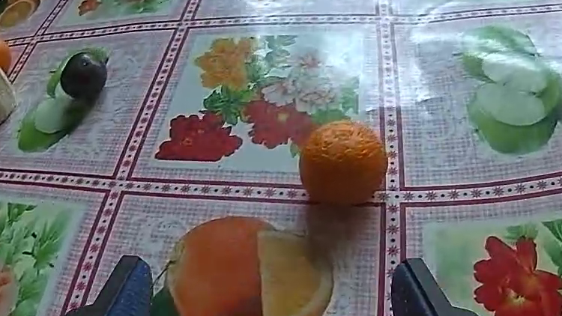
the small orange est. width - 34mm.
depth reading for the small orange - 169mm.
